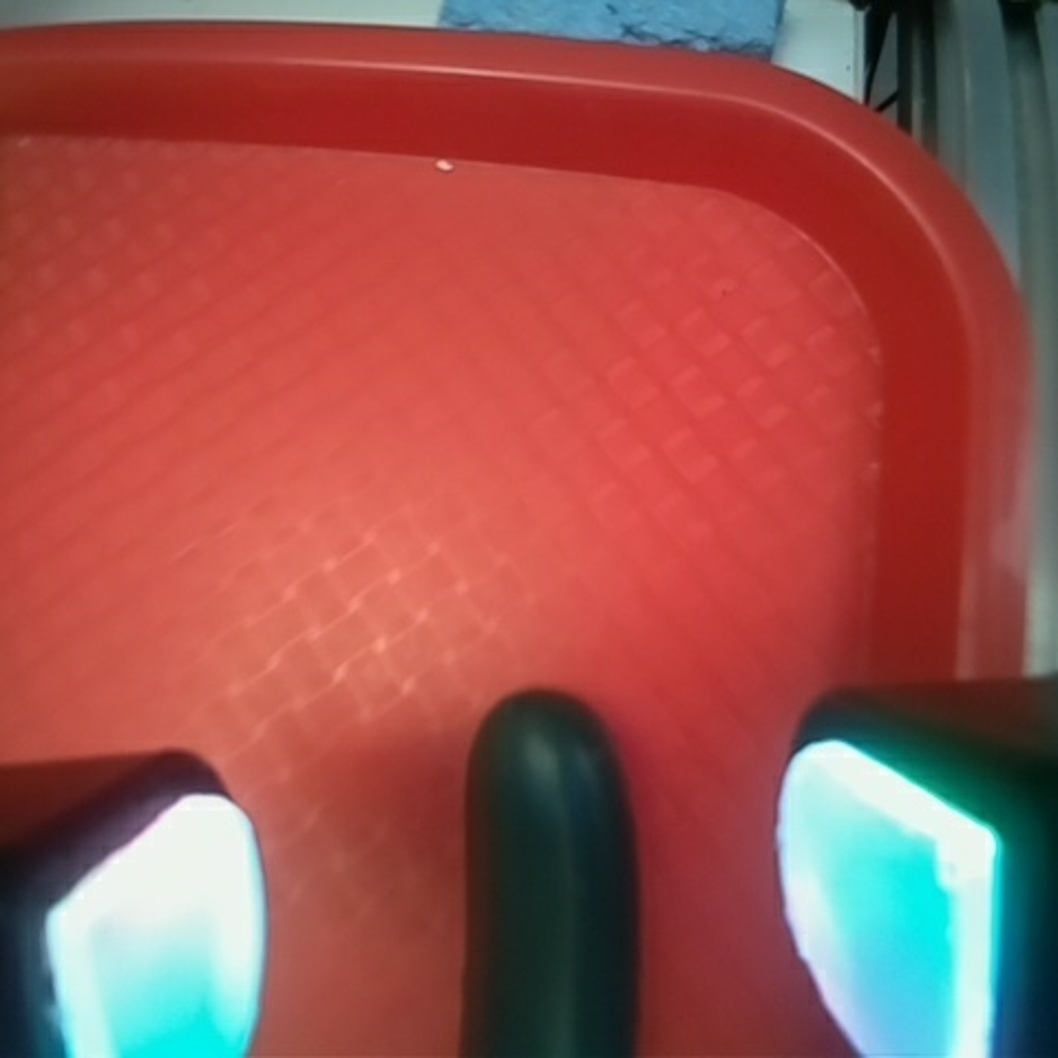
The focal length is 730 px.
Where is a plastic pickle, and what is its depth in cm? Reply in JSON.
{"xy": [551, 873], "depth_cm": 9.5}
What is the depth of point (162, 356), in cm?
13.7
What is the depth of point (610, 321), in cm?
13.4
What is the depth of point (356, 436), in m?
0.132
